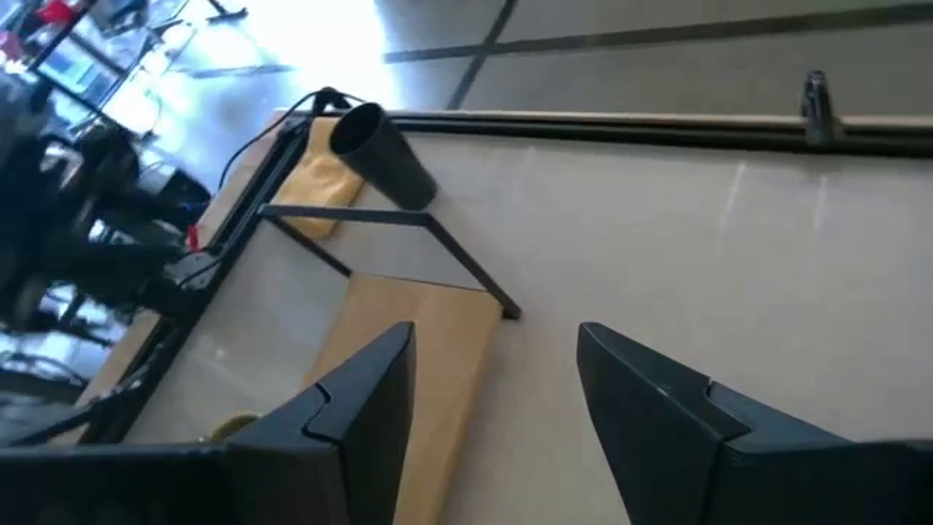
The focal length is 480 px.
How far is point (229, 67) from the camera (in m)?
3.740
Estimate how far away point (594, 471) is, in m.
0.375
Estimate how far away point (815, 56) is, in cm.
146.4
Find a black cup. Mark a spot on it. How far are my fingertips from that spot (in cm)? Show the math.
Where the fingertips would meet: at (510, 343), depth ~ 10.9 cm
Black cup: at (371, 146), depth ~ 50.7 cm
Forward = object depth - fingertip depth = 50.7 - 10.9 = 39.8 cm
Right of the fingertips ~ -11.0 cm
Down from the fingertips ~ -14.1 cm
Distance = sqrt(forward**2 + right**2 + down**2) = sqrt(39.8**2 + (-11.0)**2 + (-14.1)**2) = 43.6 cm
